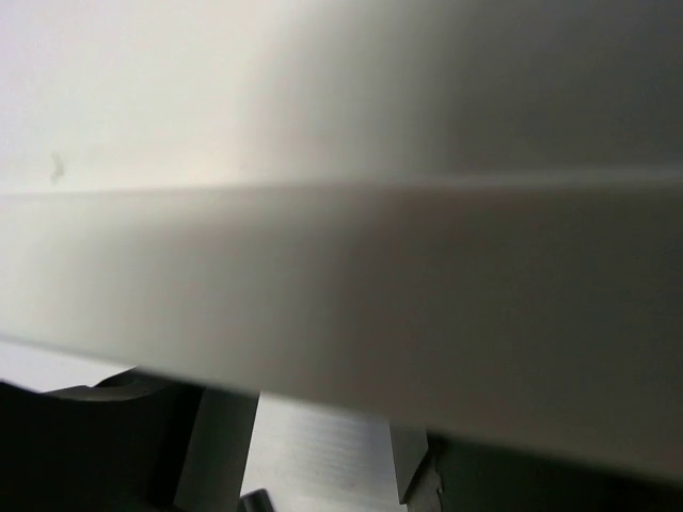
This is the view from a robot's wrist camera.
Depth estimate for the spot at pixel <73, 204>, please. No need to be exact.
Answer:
Relative to the camera, the spot at pixel <73, 204> sits at a depth of 281 mm.
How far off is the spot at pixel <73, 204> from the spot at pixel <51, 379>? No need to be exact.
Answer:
The vector from the spot at pixel <51, 379> to the spot at pixel <73, 204> has a length of 116 mm.
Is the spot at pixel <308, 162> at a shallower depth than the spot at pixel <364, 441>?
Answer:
No.
